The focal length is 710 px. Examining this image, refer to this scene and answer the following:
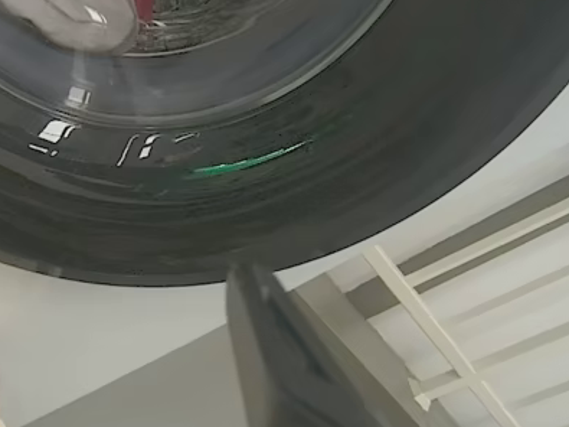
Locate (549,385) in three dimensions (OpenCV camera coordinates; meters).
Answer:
(0.564, 0.378, 1.778)

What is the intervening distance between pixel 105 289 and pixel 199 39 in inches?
7.49

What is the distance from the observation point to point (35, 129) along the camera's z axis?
394 mm

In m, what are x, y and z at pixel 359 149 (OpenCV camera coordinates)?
(0.039, -0.035, 0.410)

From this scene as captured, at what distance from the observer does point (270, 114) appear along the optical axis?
0.405m

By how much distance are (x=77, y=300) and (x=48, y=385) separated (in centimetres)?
10.8

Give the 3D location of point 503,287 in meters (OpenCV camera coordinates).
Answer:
(0.431, 0.150, 1.622)

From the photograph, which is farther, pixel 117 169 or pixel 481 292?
pixel 481 292

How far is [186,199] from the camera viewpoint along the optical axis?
41.7 centimetres

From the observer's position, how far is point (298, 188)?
1.381 feet

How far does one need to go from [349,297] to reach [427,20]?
4.206 ft

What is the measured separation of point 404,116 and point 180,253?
14.9 centimetres

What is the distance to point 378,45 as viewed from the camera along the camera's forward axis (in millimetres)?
387

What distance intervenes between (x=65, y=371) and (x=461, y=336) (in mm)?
1257

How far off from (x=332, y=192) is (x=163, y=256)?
0.106m

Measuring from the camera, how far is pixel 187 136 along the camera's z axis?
408 millimetres

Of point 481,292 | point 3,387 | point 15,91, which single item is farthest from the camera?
point 481,292

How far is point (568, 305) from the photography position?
1.658m

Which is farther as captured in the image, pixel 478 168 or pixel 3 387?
pixel 3 387

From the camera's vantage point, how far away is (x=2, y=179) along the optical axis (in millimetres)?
385

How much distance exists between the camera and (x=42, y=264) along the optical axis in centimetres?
41.7

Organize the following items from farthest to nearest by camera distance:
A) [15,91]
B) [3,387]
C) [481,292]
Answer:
[481,292] > [3,387] > [15,91]
